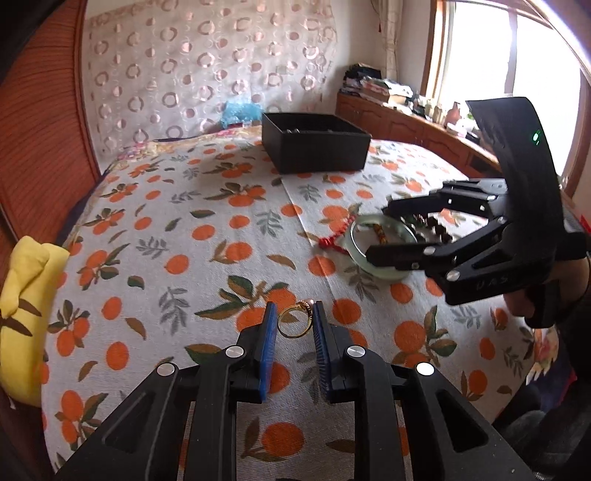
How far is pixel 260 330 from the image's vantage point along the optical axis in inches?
3.72

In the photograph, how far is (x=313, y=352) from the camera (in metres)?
0.127

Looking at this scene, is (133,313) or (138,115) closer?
(133,313)

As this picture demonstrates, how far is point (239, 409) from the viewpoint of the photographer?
0.099 metres

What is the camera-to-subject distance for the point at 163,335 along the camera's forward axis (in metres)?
0.123

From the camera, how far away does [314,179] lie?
27.5cm

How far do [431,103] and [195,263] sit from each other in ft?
6.737

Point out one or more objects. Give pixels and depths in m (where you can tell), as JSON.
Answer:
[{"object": "yellow cushion", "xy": [26, 315]}, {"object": "orange-print bedspread", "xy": [184, 236], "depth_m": 0.187}, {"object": "small pale stone", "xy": [310, 303]}]

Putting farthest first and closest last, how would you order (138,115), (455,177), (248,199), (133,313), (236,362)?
(138,115)
(455,177)
(248,199)
(133,313)
(236,362)

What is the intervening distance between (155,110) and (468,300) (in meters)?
2.222

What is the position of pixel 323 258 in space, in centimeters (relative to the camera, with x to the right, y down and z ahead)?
(2.2, 0.5, 18.2)

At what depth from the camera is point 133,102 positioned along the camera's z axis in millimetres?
1247

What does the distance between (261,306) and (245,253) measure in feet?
0.166

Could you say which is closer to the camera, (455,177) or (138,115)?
(455,177)

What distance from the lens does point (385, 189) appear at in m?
0.276

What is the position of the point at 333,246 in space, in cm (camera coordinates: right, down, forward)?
(3.2, -0.4, 18.9)

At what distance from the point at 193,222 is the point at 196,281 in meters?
0.072

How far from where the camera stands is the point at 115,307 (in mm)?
129
